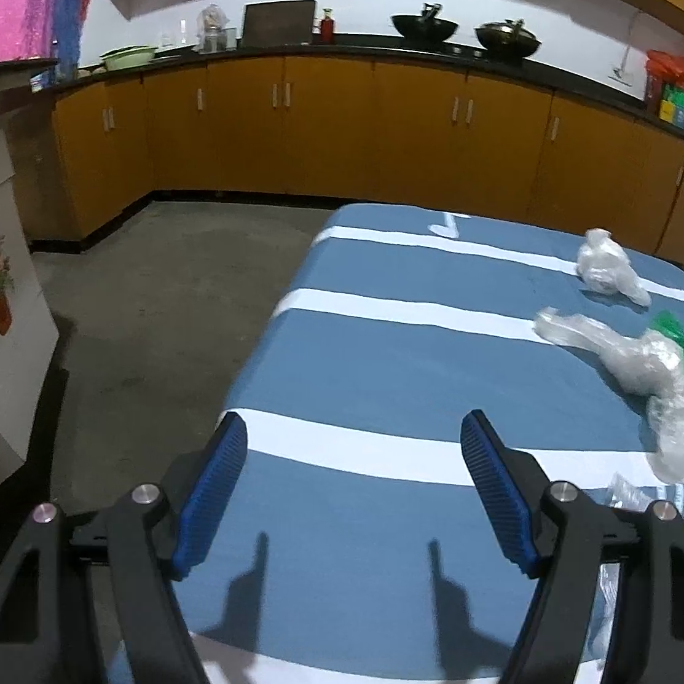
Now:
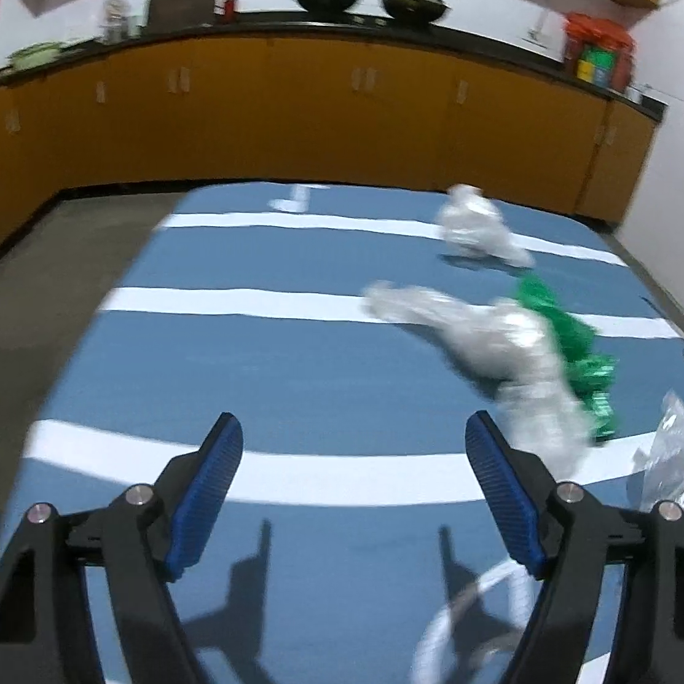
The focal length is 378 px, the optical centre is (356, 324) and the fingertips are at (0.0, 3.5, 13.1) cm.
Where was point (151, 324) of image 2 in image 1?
[344, 327]
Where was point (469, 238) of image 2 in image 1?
[606, 277]
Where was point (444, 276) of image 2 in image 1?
[590, 307]
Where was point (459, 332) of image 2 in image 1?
[615, 355]
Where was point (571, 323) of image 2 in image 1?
out of view
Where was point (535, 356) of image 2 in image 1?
[675, 376]
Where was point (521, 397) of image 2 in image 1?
[665, 407]
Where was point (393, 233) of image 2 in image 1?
[537, 266]
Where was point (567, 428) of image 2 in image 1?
out of view
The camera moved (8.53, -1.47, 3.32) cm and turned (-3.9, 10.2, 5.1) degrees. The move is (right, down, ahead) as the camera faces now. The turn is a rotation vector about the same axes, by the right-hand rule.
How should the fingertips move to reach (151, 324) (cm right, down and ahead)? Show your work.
Match in image 1: (344, 327)
Lens distortion: too large to triangulate
Estimated depth ≈ 23.8 cm
Right of the camera ≈ -14.4 cm
Down from the camera ≈ -0.1 cm
From the fingertips = (right, down, depth) − fingertips = (-14.4, -0.1, 23.8) − (0.0, 3.5, 13.1) = (-14.4, -3.6, 10.7) cm
Between the fingers? no
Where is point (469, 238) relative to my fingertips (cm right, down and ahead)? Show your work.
Match in image 1: (606, 277)
Lens distortion: too large to triangulate
Estimated depth ≈ 32.2 cm
Right of the camera ≈ 10.2 cm
Down from the camera ≈ -7.7 cm
From the fingertips = (right, down, depth) − fingertips = (10.2, -7.7, 32.2) − (0.0, 3.5, 13.1) = (10.2, -11.2, 19.1) cm
Between the fingers? no
